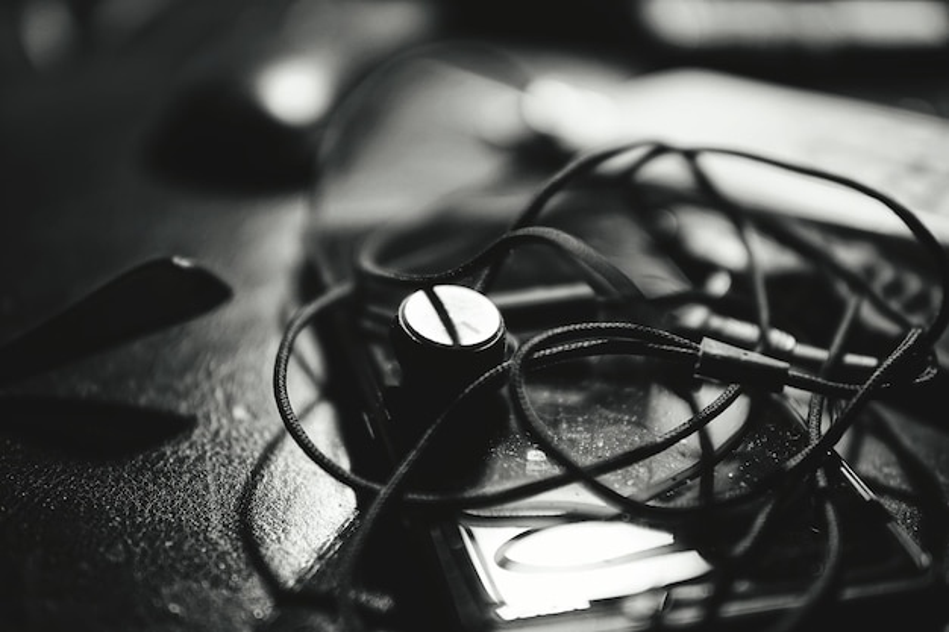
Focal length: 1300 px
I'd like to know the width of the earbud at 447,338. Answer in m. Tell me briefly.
Best guess: 0.012 m.
